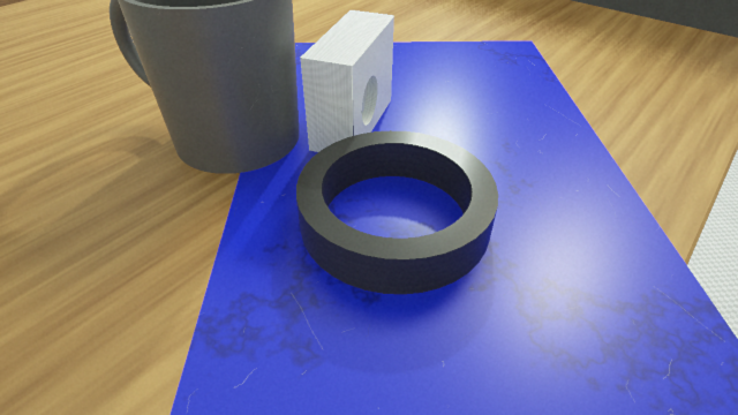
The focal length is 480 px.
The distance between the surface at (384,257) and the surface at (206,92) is 0.13 m.
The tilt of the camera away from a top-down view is 48°.
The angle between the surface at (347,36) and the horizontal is 0°.
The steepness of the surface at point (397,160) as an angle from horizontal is 90°.
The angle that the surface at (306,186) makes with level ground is 0°.
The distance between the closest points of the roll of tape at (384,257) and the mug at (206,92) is 0.04 m.
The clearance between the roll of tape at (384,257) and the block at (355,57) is 0.01 m.
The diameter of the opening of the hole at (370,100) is 0.03 m.
